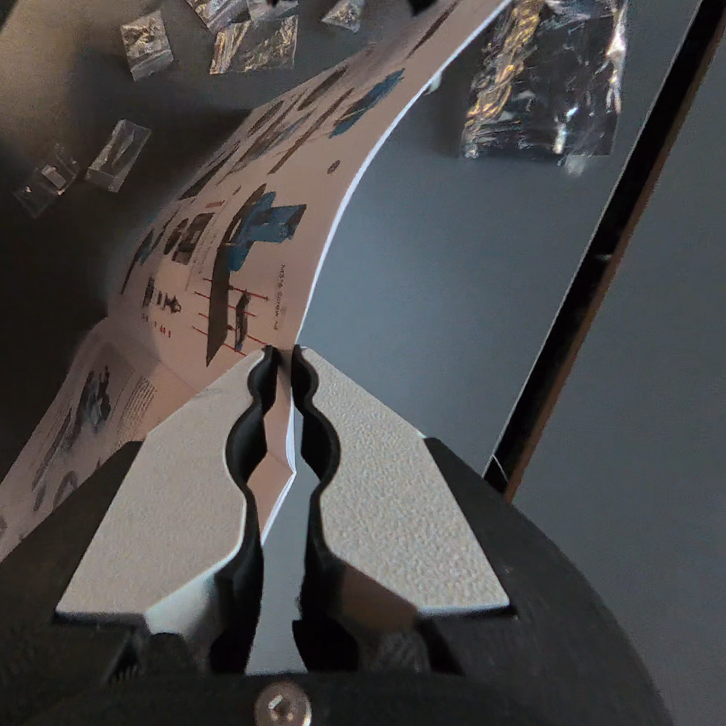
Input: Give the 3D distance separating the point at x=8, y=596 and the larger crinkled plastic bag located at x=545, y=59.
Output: The actual distance between the point at x=8, y=596 and the larger crinkled plastic bag located at x=545, y=59 is close to 41.2 centimeters.
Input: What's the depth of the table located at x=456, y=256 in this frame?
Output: From where the picture was taken, the table located at x=456, y=256 is about 33.6 centimeters away.
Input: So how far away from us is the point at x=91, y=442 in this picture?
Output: The depth of the point at x=91, y=442 is 28.2 centimeters.
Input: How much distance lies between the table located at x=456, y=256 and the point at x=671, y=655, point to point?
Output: The 3D distance between the table located at x=456, y=256 and the point at x=671, y=655 comes to 26.5 centimeters.
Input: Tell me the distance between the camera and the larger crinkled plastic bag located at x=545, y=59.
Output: The camera is separated from the larger crinkled plastic bag located at x=545, y=59 by 35.1 centimeters.
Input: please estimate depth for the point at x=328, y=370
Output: The camera is separated from the point at x=328, y=370 by 12.0 centimeters.
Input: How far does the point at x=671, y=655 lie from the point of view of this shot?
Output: The depth of the point at x=671, y=655 is 28.0 centimeters.
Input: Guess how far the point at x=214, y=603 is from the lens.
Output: Along the camera's viewing axis, the point at x=214, y=603 is 6.4 centimeters out.
